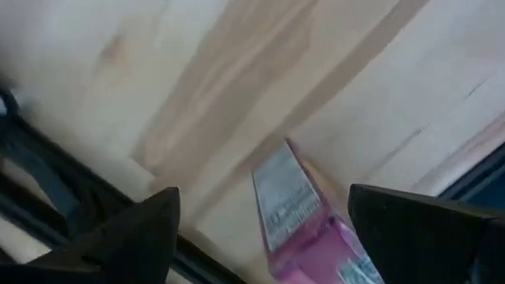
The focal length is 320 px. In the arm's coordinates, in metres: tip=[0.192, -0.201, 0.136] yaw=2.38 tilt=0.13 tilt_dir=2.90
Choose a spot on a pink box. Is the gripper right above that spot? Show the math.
Pink box: at (321, 265)
Going straight down, the gripper lands at: (227, 118)
Gap right in the picture ~ 0.032 m
Gap up in the picture ~ -0.044 m
Picture right, in the arm's axes = (cos(yaw), sin(yaw)) = (cos(2.38), sin(2.38)) = (-0.724, 0.690)
Picture up, in the arm's axes = (-sin(yaw), cos(yaw)) = (-0.690, -0.724)
Move = gap right * picture right + gap up * picture up = 0.032 * (-0.724, 0.690) + (-0.044) * (-0.690, -0.724) = (0.007, 0.054) m
Target = tip + move = (0.192, -0.201) + (0.007, 0.054) = (0.199, -0.147) m
Length of the move = sqrt(0.007**2 + 0.054**2) = 0.054 m
Lined up (within 0.02 m)? 0.054 >= 0.02, so no
